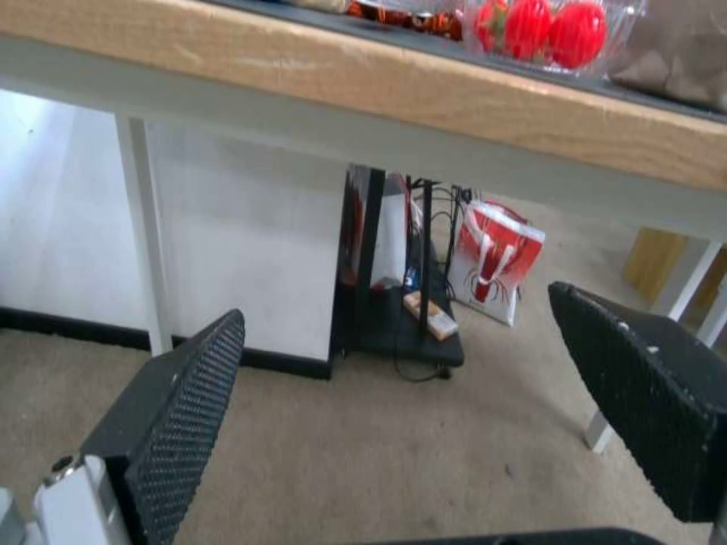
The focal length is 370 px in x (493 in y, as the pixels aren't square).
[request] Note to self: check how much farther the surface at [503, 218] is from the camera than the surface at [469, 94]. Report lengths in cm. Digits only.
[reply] 121.7
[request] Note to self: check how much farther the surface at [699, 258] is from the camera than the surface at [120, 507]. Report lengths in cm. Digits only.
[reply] 73.7
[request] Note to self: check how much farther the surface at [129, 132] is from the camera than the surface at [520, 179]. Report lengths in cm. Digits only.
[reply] 51.6
